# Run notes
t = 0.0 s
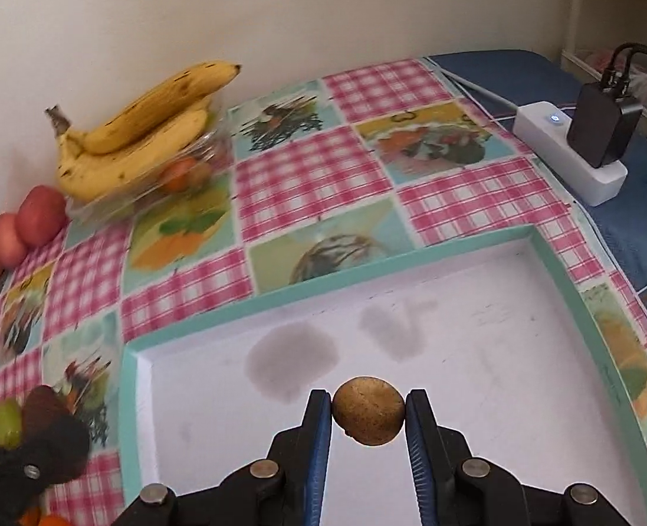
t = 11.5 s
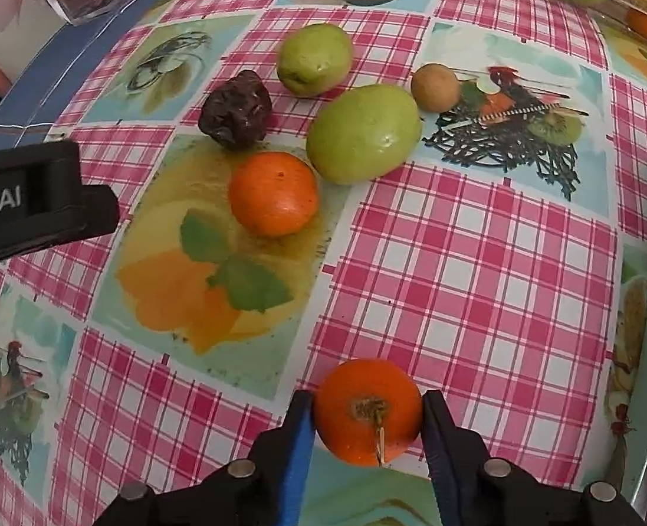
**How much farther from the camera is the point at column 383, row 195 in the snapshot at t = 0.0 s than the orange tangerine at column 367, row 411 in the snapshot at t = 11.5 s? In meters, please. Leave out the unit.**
0.176

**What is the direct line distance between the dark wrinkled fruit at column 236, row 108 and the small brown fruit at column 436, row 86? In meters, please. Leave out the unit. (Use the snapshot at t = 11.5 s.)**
0.093

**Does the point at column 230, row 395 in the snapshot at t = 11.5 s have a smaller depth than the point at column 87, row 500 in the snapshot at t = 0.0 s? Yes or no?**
yes

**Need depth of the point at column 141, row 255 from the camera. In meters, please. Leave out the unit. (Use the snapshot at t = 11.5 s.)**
0.170

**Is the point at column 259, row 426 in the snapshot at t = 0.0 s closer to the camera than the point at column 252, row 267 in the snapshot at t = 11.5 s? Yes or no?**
no

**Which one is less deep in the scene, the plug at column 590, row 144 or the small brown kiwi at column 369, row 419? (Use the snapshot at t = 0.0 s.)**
small brown kiwi

